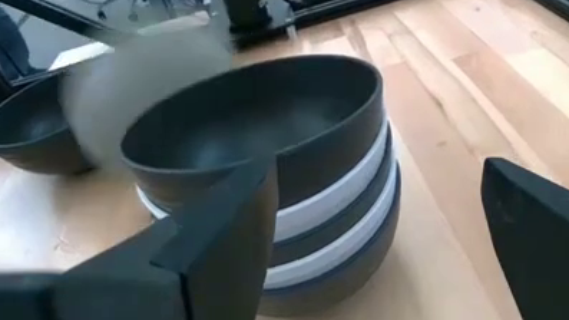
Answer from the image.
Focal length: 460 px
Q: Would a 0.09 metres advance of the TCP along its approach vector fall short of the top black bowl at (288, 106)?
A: yes
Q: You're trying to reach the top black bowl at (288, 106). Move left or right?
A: Left, as far as I can tell.
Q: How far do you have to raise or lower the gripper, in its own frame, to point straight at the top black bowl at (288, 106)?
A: Move 0.071 metres down.
